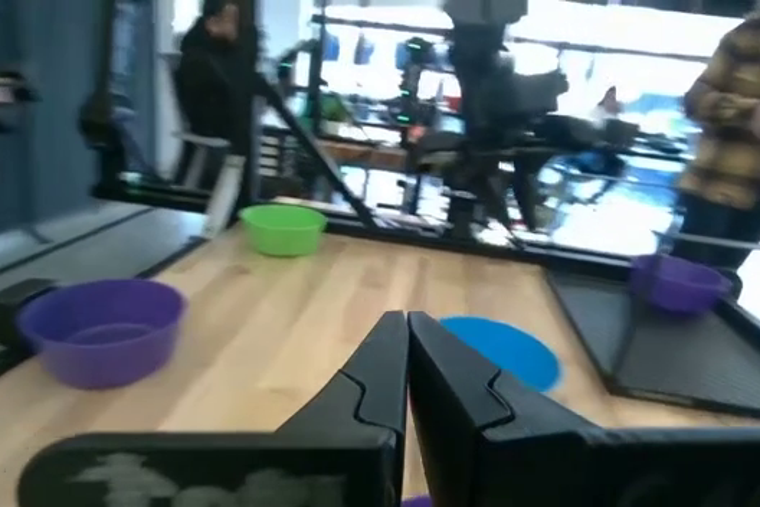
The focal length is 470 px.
Hey, is the purple bowl at (101,326) within 0.2 meters of your fingertips right now?
Answer:
No
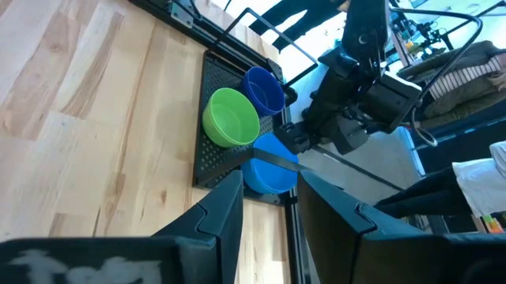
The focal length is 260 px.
Hey, is the lime green mini bowl at (231,121) within 0.3 meters of your fingertips right now?
Answer:
No
